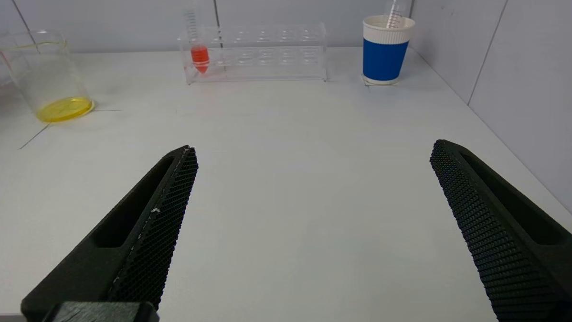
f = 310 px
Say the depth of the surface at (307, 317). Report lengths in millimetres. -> 211 mm
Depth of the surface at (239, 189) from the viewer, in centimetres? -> 31.7 cm
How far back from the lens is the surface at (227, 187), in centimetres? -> 31.9 cm
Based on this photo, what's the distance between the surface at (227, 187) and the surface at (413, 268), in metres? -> 0.187 m
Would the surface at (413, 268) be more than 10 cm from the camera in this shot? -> yep
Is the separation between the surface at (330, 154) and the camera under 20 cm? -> nope
